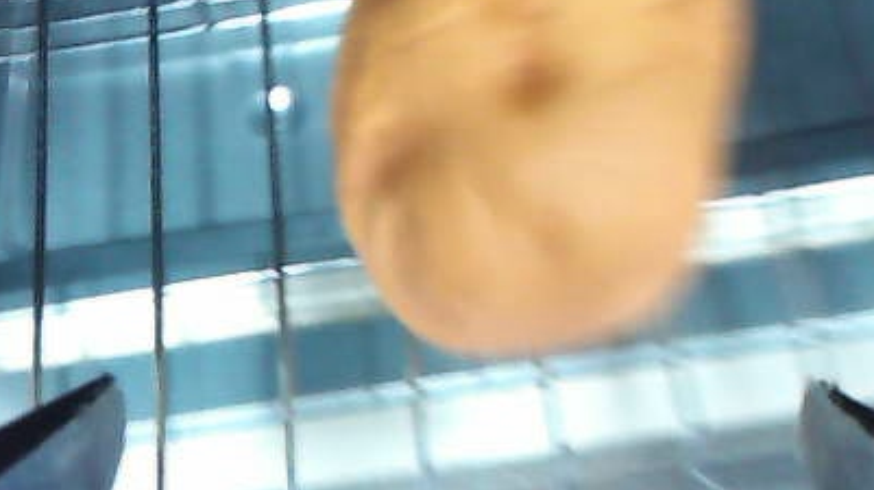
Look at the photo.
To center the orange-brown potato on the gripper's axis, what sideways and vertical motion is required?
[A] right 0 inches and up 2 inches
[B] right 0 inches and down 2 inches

A

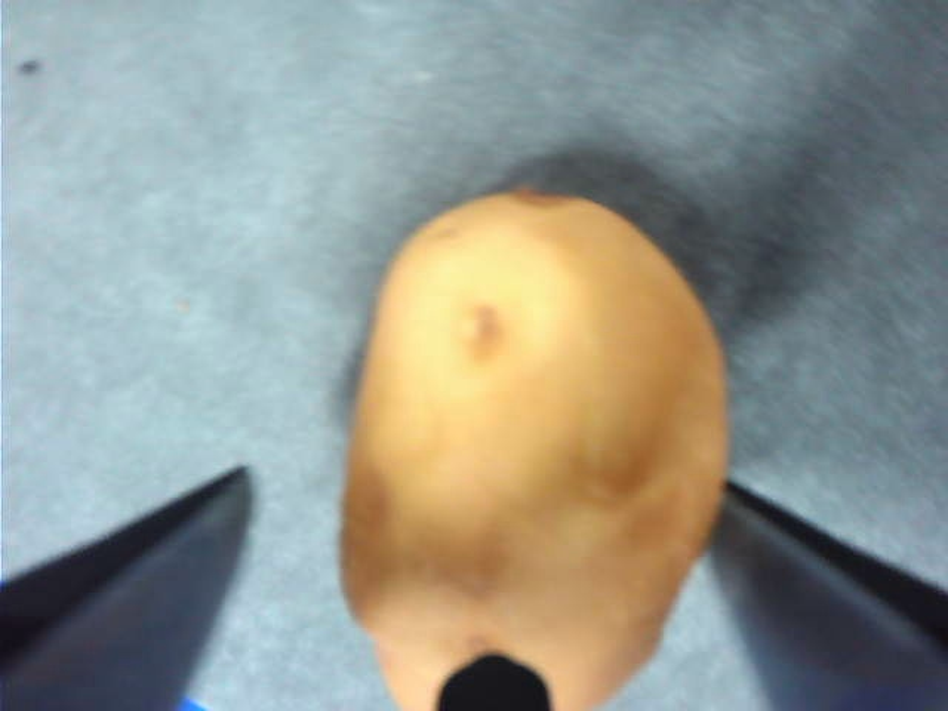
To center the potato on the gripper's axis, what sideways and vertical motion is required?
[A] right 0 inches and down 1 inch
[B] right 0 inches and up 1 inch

B

